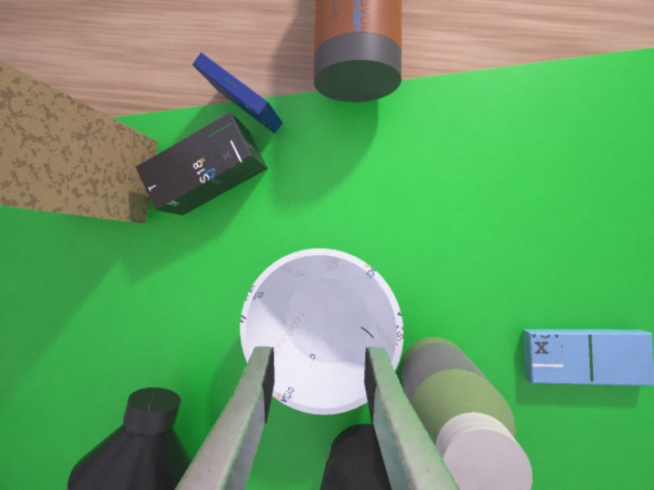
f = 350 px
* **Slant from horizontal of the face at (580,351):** 0 deg
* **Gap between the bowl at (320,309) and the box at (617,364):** 8.0 cm
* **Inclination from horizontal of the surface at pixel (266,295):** 66 deg
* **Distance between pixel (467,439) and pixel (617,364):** 14.5 cm
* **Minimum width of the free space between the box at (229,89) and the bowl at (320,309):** 8.6 cm
